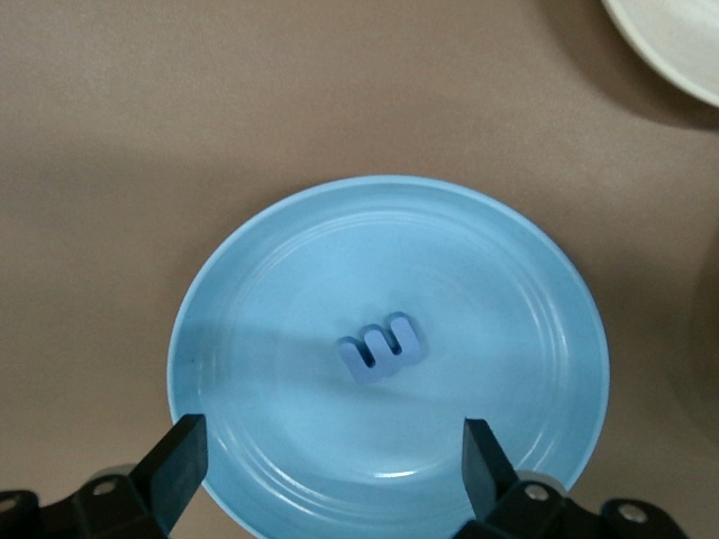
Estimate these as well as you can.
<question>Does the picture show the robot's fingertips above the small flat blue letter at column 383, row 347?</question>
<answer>No.</answer>
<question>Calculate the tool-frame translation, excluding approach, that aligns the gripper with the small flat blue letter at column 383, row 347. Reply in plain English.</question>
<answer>Aligning the claw with the small flat blue letter at column 383, row 347 in the gripper's own frame takes 2.0 cm to the right and 2.5 cm up.</answer>
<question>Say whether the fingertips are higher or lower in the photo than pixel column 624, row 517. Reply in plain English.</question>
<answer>In the photo, the fingertips appear higher than pixel column 624, row 517.</answer>
